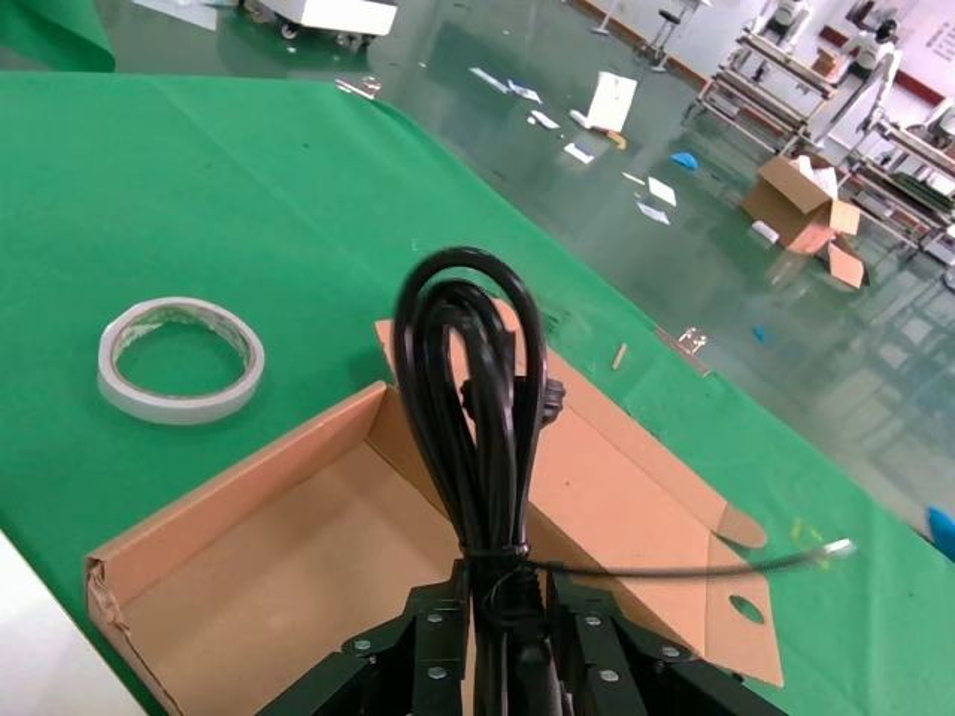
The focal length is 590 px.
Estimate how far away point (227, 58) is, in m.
2.353
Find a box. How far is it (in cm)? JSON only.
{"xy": [784, 200], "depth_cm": 373.4}
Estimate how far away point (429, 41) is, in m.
3.749
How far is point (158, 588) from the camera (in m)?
0.267
